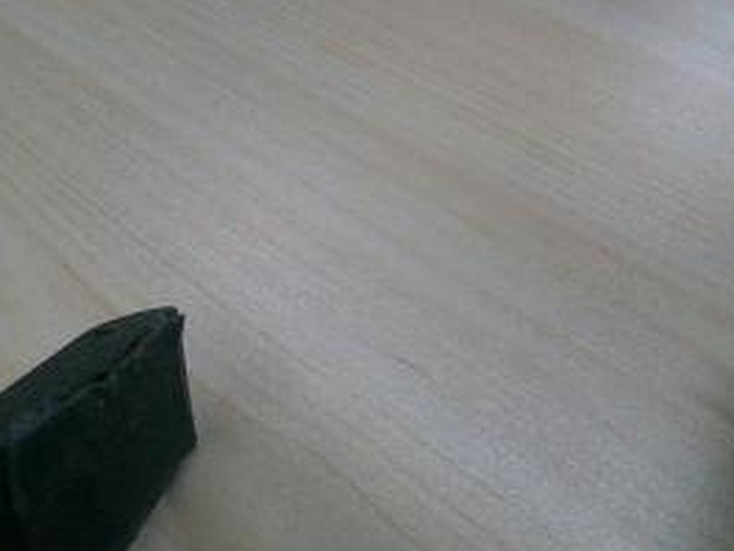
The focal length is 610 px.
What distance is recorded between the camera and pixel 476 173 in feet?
0.403

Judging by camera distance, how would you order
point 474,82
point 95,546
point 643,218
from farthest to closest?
point 474,82 > point 643,218 > point 95,546

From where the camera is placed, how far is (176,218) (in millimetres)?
123

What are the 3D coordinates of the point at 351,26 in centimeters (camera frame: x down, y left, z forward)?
(-6.1, 0.3, 15.0)

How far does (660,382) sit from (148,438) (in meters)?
0.079

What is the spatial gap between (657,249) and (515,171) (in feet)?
0.105

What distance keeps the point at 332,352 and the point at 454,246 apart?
0.101 feet

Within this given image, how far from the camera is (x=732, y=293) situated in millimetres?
104

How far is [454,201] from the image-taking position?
0.120m

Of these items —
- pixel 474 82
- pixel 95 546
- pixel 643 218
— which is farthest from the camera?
pixel 474 82

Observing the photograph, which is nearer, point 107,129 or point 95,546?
point 95,546

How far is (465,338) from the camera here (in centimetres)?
10.5

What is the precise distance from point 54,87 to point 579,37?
0.123 meters

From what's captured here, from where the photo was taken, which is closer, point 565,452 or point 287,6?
point 565,452

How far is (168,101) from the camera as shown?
0.140 meters

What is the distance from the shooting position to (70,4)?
16.1 centimetres

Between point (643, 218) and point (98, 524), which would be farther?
point (643, 218)

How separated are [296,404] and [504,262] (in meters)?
0.046

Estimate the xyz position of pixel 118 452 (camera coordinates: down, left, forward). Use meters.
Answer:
(0.019, 0.027, 0.069)

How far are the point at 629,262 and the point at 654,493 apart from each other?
4.2 cm

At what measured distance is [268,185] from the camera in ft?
0.412

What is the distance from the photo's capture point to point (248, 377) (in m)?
0.105

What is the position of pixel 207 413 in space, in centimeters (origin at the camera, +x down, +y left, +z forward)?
(2.3, 2.6, 10.2)
